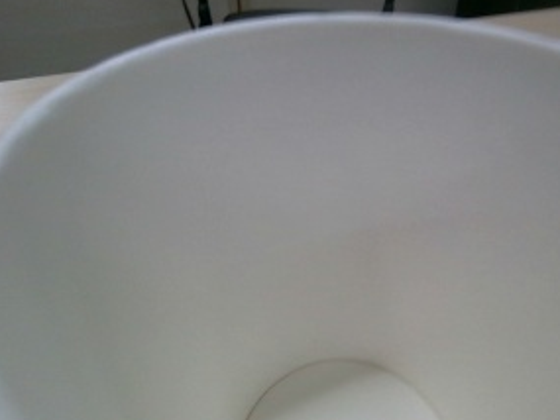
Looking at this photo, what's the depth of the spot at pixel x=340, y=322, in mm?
about 122 millimetres
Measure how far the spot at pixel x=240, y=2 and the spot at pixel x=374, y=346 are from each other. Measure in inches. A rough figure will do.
about 56 inches
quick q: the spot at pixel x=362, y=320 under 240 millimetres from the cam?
yes
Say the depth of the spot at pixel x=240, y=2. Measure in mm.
about 1360 millimetres
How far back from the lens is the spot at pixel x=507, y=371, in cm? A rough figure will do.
about 9 centimetres
